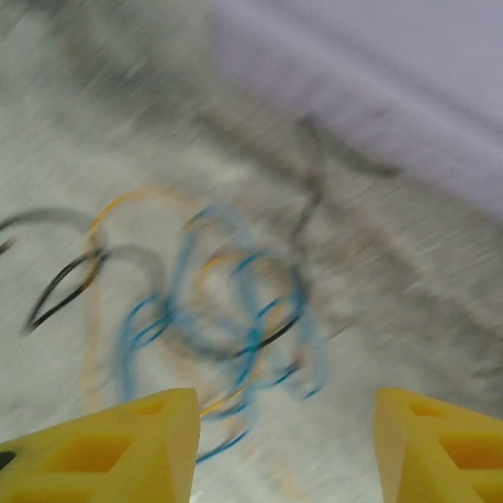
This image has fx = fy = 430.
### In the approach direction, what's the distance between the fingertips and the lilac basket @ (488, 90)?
225 mm

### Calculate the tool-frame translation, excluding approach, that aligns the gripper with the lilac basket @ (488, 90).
Right by 130 mm and up by 46 mm

